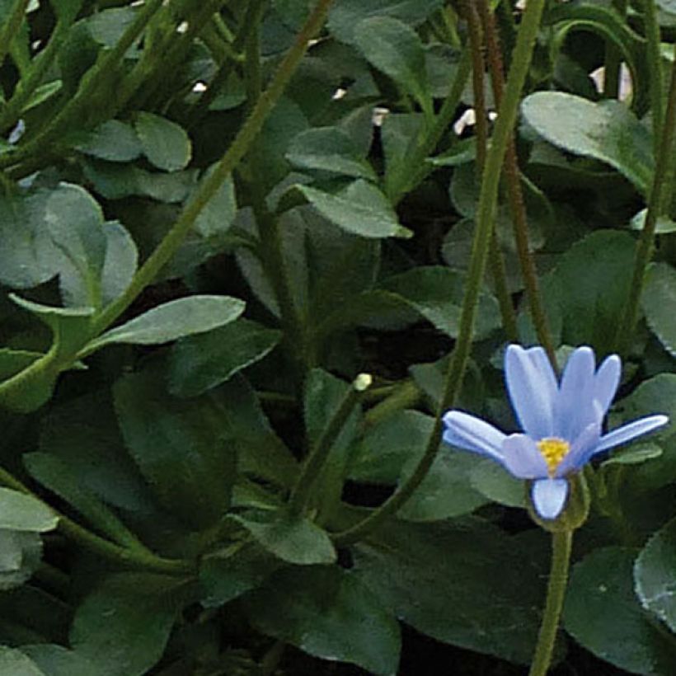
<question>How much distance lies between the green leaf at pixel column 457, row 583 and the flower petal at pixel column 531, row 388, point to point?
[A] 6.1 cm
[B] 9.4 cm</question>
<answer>B</answer>
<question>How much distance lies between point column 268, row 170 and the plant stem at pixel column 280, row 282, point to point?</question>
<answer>1.9 cm.</answer>
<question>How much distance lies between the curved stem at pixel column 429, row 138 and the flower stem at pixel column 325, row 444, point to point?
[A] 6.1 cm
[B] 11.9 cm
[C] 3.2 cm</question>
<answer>A</answer>
